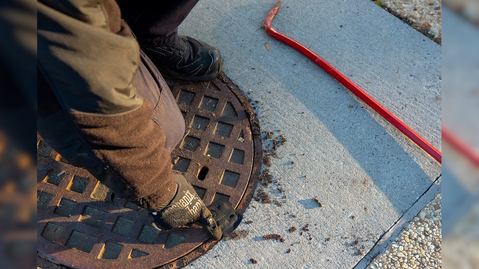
(1) Distance of pixel x=317, y=175 from the lens (meters)?
Solution: about 1.30 m
(2) Check if the work glove at x=187, y=211 is closer to camera than the black work boot. (Y/N)
Solution: Y
(3) More than 3.2 m between the camera and pixel x=331, y=133? (Y/N)
Solution: N
